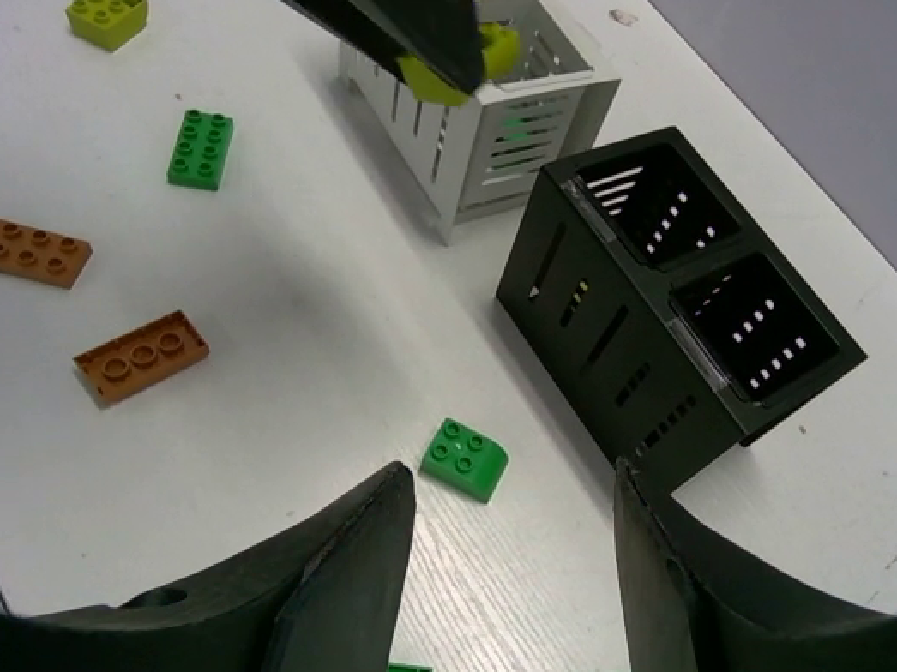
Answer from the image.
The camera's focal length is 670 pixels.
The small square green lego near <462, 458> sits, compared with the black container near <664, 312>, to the left in the photo.
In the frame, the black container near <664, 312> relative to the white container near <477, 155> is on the right.
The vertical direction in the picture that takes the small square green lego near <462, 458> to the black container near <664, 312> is up.
